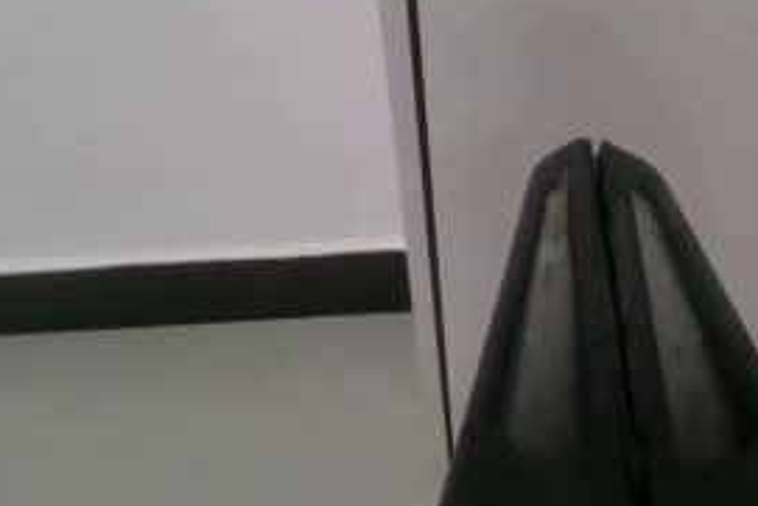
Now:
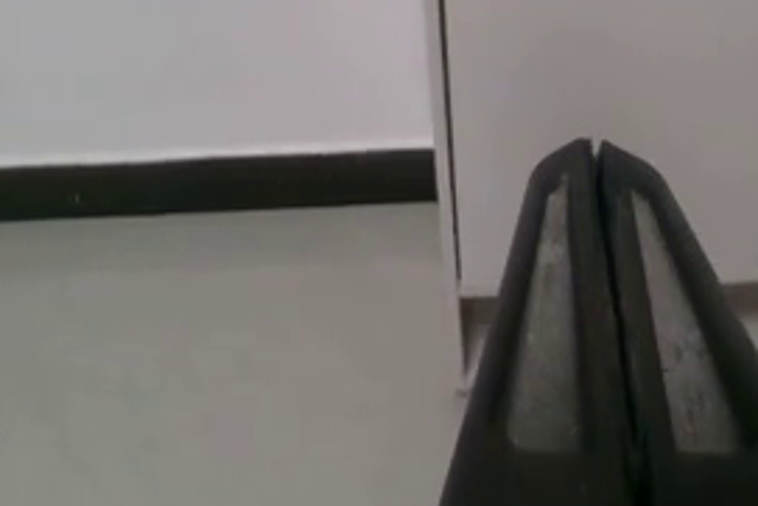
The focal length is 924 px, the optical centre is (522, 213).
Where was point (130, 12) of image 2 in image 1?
[8, 91]
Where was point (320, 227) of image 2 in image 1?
[274, 349]
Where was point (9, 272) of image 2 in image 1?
out of view
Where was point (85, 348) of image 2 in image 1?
out of view
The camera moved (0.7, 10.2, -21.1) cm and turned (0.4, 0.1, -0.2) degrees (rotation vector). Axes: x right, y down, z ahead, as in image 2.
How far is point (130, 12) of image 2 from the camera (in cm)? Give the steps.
Match in image 1: (8, 91)
Lens distortion: small
Without the rotation = (8, 91) rotated by (-0.4, -0.1, 0.2) degrees = (7, 96)
Parallax in x = 7 - 130 = -123 px
Pixels from centre = 7 - 522 = -515 px
Depth = (focal length * move right - pixels from centre * move ahead) / parallax = (924 * 0.7 - (-515) * (-21.1)) / (-123) = (646.8 - 10866.5) / (-123) = -10219.7 / (-123) = 83.1 cm
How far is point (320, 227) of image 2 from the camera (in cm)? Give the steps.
Match in image 1: (274, 349)
Lens distortion: small
Without the rotation = (274, 349) rotated by (-0.4, -0.1, 0.2) degrees = (272, 355)
Parallax in y = 355 - 227 = 128 px
Pixels from centre = 355 - 213 = 142 px
Depth = (focal length * move down - pixels from centre * move ahead) / parallax = (924 * 10.2 - 142 * (-21.1)) / 128 = (9424.8 - (-2996.2)) / 128 = 12421 / 128 = 97.0 cm
